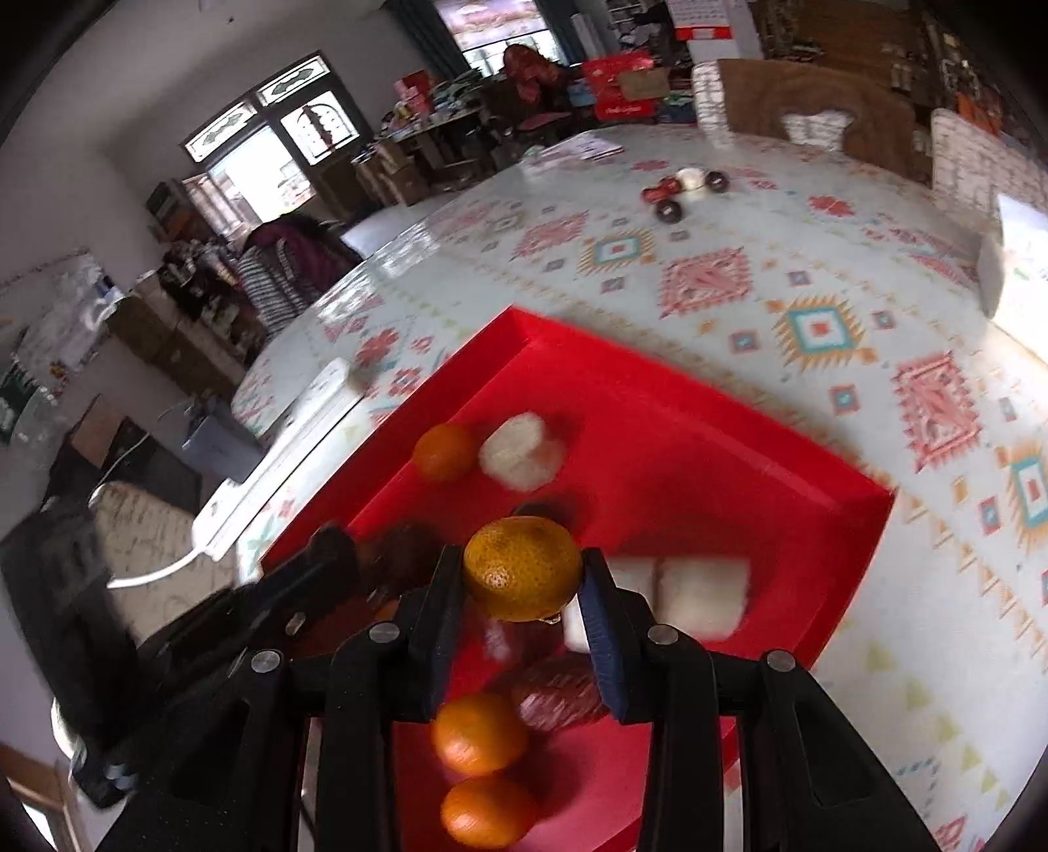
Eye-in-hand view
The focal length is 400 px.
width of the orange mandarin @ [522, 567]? 33 millimeters.
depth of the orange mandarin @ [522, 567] 103 millimeters.
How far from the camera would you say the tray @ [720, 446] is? 175 millimeters.
